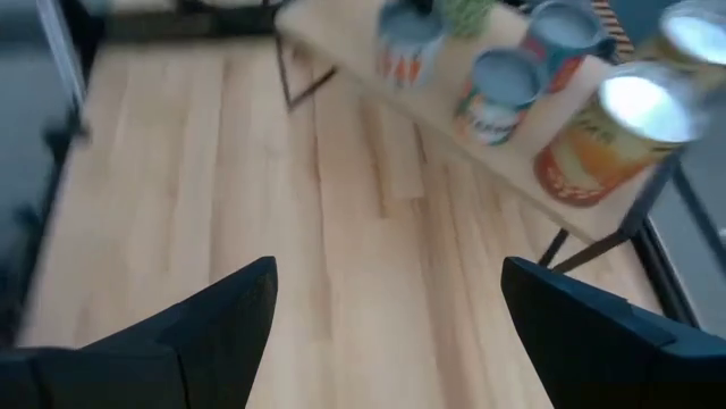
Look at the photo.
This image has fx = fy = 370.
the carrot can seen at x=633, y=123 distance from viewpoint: 24 cm
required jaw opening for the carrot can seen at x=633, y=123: 6 cm
